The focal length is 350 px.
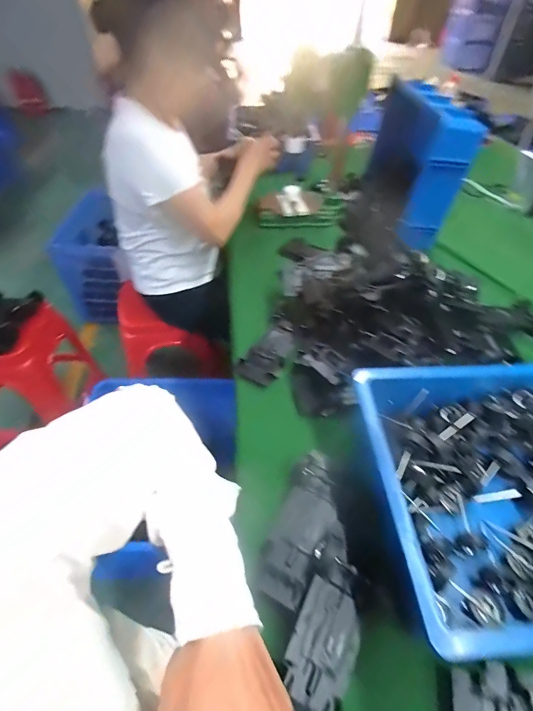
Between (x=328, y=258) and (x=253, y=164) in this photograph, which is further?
(x=253, y=164)

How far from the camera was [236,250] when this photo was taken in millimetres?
1054

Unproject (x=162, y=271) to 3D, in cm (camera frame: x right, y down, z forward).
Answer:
(-30.0, -24.2, 102.4)

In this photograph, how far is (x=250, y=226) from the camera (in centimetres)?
101.3

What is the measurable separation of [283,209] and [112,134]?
1.476 ft

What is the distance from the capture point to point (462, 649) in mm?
304

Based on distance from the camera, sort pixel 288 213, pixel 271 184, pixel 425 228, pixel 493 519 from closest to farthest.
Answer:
pixel 493 519 → pixel 425 228 → pixel 288 213 → pixel 271 184

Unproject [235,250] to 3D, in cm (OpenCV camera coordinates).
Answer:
(-9.2, -31.4, 105.0)

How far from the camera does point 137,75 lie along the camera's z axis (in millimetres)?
872

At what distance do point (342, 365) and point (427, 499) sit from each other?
22.9cm

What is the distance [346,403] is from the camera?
56.8cm

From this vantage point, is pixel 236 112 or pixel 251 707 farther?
pixel 236 112

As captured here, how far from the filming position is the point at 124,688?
0.247m

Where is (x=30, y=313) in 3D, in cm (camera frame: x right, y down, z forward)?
(-77.8, -13.9, 116.4)

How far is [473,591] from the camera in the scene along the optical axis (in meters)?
0.414

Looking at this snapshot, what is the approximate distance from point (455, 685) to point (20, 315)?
52.82 inches

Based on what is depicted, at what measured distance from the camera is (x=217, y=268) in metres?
1.081

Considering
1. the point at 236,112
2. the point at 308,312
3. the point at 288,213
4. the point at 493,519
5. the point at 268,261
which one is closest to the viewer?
the point at 493,519

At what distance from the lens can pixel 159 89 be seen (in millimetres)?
933

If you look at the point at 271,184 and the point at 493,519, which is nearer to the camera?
the point at 493,519

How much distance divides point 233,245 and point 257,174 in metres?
0.203

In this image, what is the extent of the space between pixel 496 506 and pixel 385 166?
904 mm

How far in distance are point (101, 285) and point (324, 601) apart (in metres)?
1.736
